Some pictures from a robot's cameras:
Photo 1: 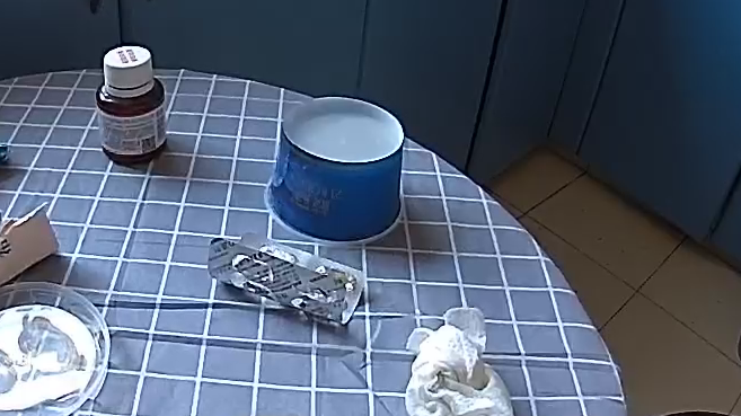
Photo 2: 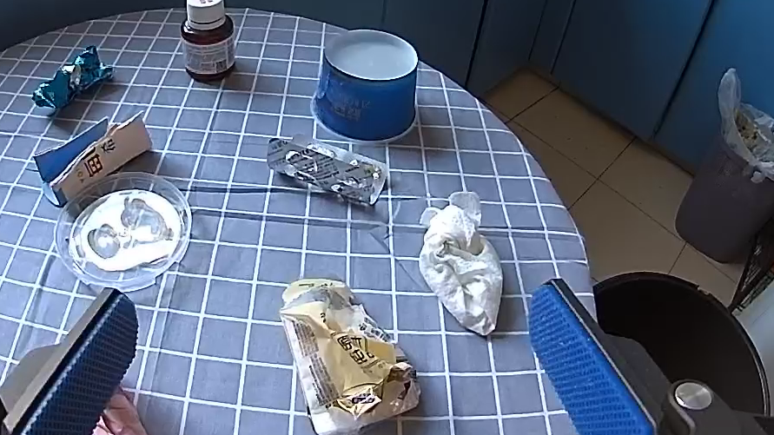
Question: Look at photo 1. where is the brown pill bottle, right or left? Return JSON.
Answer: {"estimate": "left"}

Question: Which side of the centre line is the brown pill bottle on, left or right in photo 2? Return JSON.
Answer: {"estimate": "left"}

